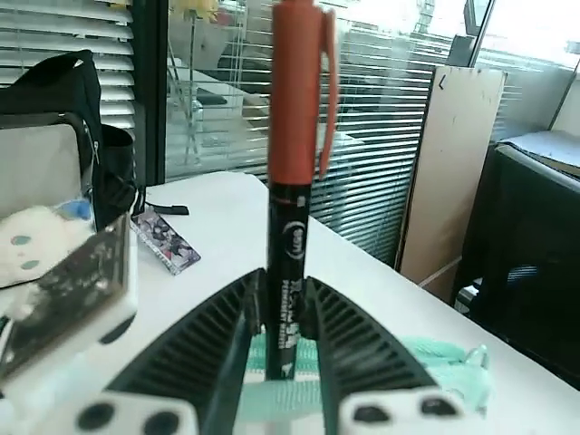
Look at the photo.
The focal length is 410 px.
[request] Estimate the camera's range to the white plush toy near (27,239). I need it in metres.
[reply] Roughly 0.450 m from the viewpoint.
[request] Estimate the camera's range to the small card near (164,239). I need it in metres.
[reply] Roughly 0.565 m from the viewpoint.
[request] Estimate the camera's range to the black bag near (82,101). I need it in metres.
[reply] Roughly 0.473 m from the viewpoint.
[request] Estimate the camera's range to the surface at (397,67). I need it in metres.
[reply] Roughly 1.175 m from the viewpoint.
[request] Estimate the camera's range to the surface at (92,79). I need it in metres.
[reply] Roughly 0.497 m from the viewpoint.
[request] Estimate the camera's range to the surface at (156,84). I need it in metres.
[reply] Roughly 0.713 m from the viewpoint.
